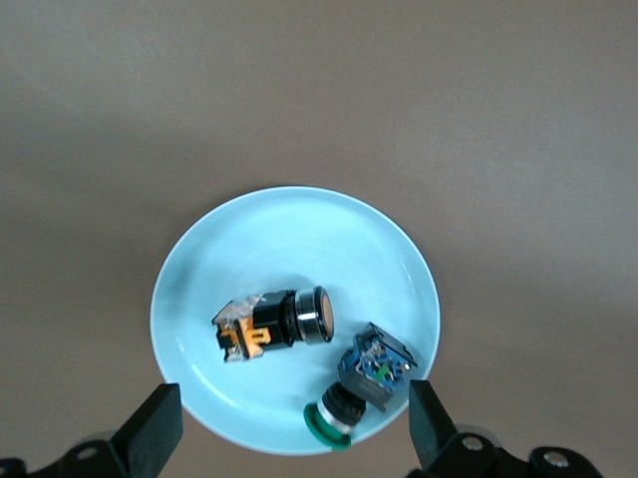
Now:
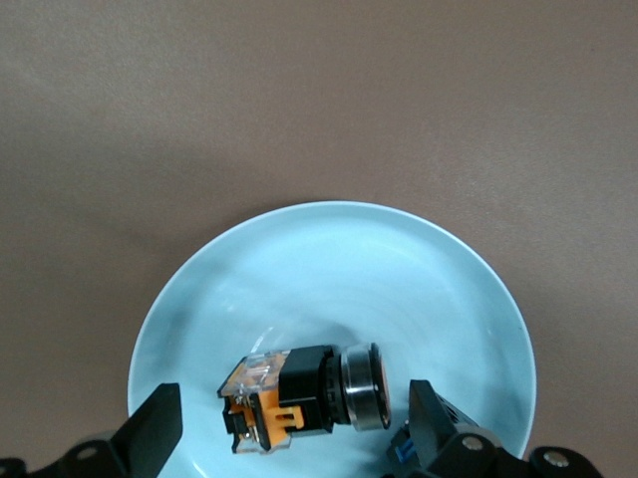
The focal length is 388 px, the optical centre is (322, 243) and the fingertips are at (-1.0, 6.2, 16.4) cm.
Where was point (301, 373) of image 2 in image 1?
[267, 308]
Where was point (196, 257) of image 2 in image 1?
[193, 229]
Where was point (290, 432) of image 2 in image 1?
[262, 346]
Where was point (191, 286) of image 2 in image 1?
[191, 249]
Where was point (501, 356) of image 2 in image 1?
[417, 294]
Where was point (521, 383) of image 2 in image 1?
[431, 314]
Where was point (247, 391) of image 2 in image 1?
[232, 319]
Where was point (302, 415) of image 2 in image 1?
[269, 334]
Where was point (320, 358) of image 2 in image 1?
[282, 297]
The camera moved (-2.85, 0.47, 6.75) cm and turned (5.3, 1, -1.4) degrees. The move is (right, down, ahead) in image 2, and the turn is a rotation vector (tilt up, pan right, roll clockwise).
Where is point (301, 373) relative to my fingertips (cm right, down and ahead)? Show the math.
Same point in image 1: (267, 308)
Lens distortion: small
Without the rotation = (267, 308) rotated by (-5.3, -1, 1.4) degrees = (257, 344)
Shift in x = 257 - 301 = -44 px
Pixels from centre = 257 - 322 = -65 px
Depth = (focal length × move right - pixels from centre × move ahead) / shift = (388 × (-2.85) - (-65) × 6.75) / (-44) = (-1105.8 - (-438.75)) / (-44) = -667.05 / (-44) = 15.2 cm
Right of the camera = (x - centre x) × depth / focal length = (301 - 322) × 15.2 / 388 = -0.8 cm
Down from the camera = (y - centre y) × depth / focal length = (373 - 243) × 15.2 / 388 = 5.1 cm
Offset = (right, down, depth) - fingertips = (-0.8, 5.1, 15.2) - (-1.0, 6.2, 16.4) = (0.2, -1.1, -1.2) cm
Between the fingers? maybe
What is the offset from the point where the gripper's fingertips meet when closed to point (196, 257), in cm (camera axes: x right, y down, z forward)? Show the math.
Same point in image 1: (193, 229)
Lens distortion: small
Without the rotation = (193, 229) rotated by (-5.3, -1, 1.4) degrees = (185, 262)
Shift in x = 185 - 196 = -11 px
Pixels from centre = 185 - 322 = -137 px
Depth = (focal length × move right - pixels from centre × move ahead) / shift = (388 × (-2.85) - (-137) × 6.75) / (-11) = (-1105.8 - (-924.75)) / (-11) = -181.05 / (-11) = 16.5 cm
Right of the camera = (x - centre x) × depth / focal length = (196 - 322) × 16.5 / 388 = -5.4 cm
Down from the camera = (y - centre y) × depth / focal length = (257 - 243) × 16.5 / 388 = 0.6 cm
Offset = (right, down, depth) - fingertips = (-5.4, 0.6, 16.5) - (-1.0, 6.2, 16.4) = (-4.4, -5.6, 0.1) cm
Between the fingers? no
